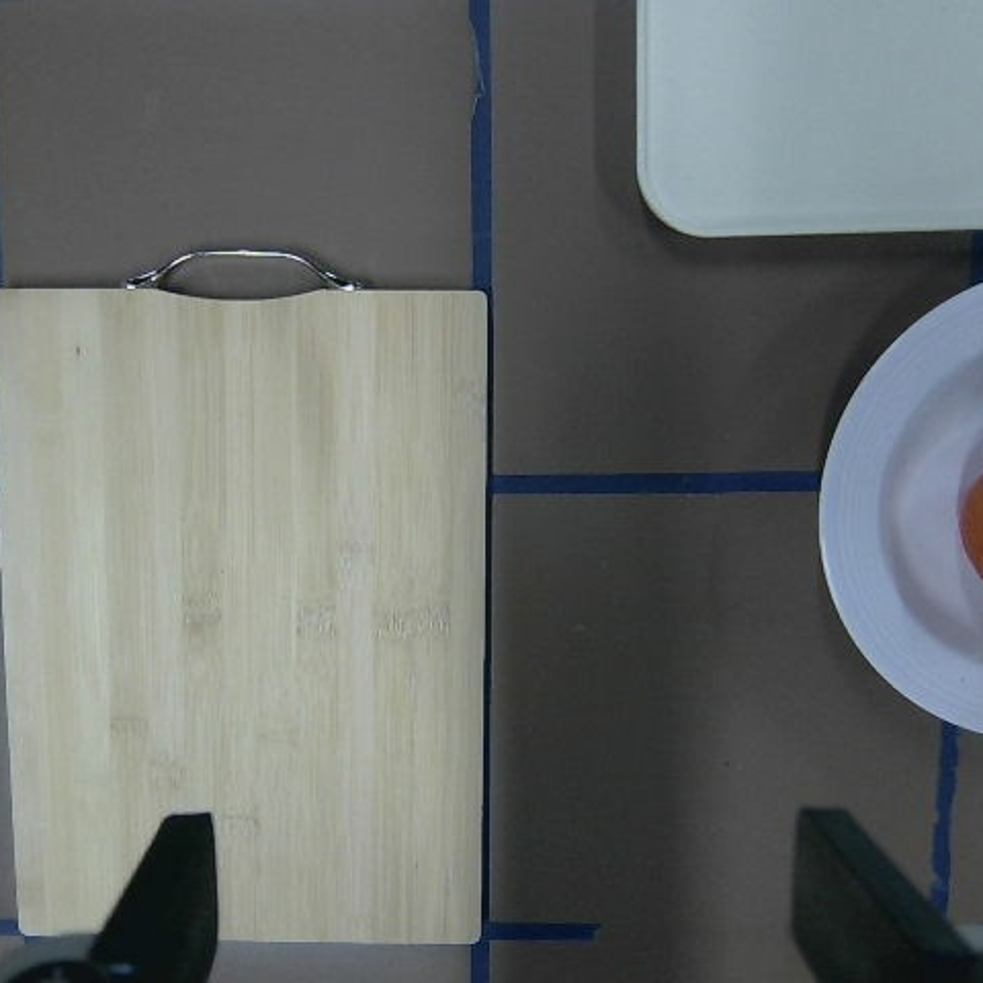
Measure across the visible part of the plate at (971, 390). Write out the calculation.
Physical span: about 19.7 cm
Opposite edges: (946, 302), (946, 719)
Span in pixels = 719 - 302 = 417 px
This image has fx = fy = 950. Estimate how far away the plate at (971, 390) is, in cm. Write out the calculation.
Depth = focal length * physical span / span in pixels = 950 * 19.7 / 417 = 44.9 cm
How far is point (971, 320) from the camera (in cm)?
43.3
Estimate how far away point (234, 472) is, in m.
0.471
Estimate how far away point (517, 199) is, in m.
0.460
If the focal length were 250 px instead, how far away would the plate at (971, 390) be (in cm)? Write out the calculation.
Depth = focal length * physical span / span in pixels = 250 * 19.7 / 417 = 11.8 cm
